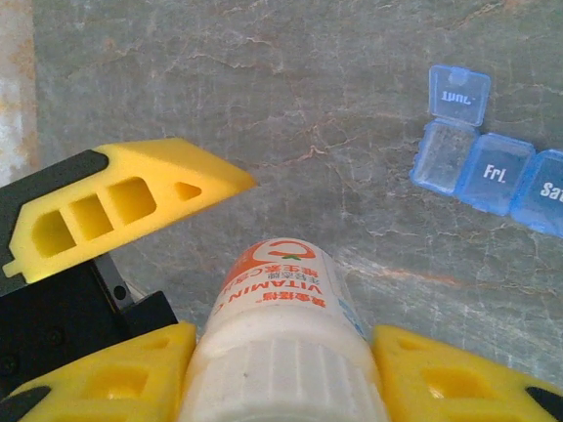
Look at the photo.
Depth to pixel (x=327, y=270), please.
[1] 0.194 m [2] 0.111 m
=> 2
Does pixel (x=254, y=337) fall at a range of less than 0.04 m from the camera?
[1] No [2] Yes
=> 1
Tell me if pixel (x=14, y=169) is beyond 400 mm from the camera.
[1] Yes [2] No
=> 1
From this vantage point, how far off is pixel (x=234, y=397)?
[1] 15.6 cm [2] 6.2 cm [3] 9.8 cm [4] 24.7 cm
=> 2
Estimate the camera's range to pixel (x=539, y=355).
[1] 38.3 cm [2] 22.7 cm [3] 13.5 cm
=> 2
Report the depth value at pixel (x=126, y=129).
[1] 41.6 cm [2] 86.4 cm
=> 1
